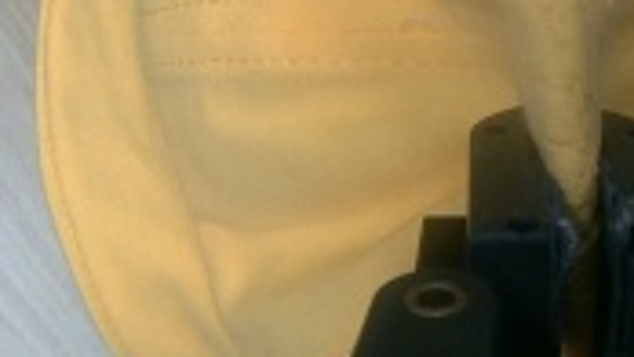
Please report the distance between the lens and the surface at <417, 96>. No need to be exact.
About 0.13 m
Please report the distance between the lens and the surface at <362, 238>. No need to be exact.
About 0.14 m
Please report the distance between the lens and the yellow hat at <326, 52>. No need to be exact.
About 0.14 m
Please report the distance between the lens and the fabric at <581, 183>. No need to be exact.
About 0.09 m
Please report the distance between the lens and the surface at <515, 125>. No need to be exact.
About 0.11 m
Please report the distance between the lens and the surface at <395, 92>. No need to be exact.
About 0.13 m
